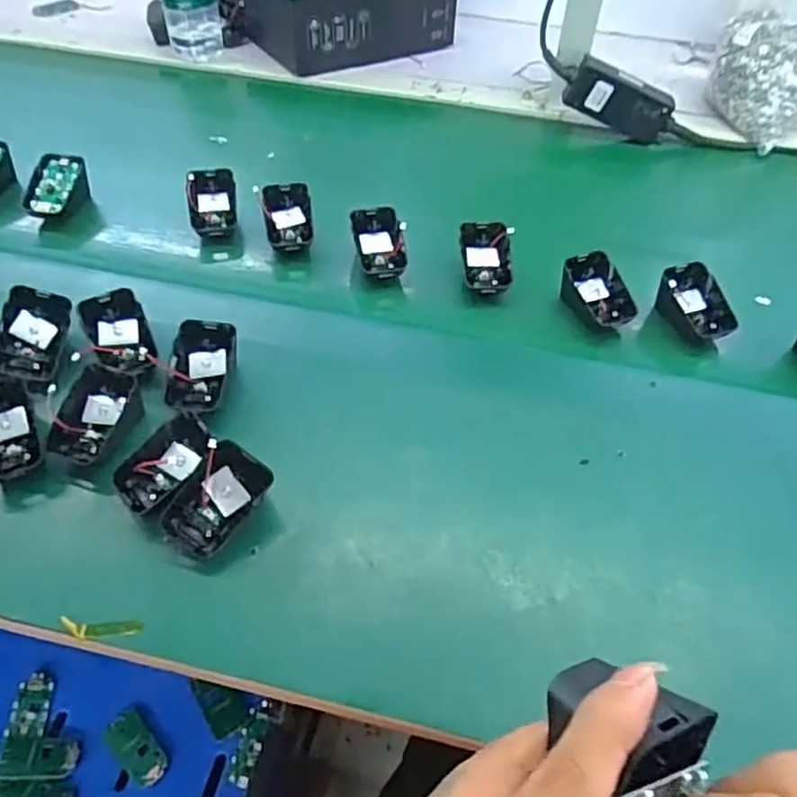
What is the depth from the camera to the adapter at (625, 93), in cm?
75.6
